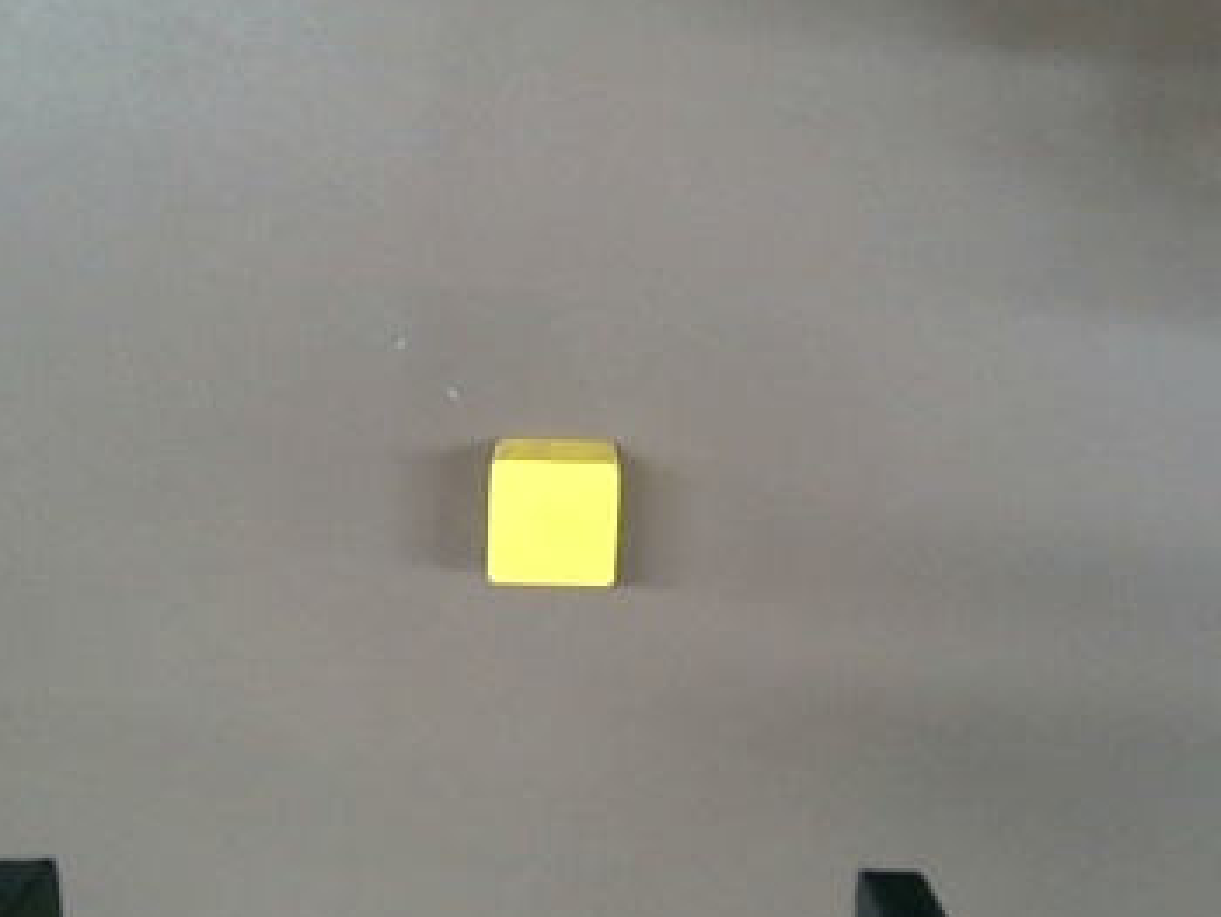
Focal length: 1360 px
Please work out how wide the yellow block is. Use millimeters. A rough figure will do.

My estimate is 50 millimeters.

